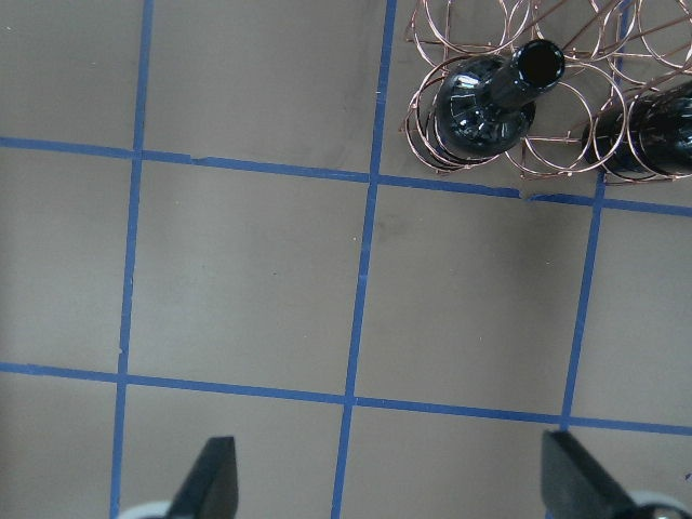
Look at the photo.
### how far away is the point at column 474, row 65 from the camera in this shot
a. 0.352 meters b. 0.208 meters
a

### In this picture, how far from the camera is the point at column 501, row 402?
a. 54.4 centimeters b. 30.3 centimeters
a

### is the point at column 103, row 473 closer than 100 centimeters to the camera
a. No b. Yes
b

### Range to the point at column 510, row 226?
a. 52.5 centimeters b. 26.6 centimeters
a

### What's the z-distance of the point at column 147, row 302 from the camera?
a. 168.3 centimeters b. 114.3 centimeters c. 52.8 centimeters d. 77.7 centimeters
c

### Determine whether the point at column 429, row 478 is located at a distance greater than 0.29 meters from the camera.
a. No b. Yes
b

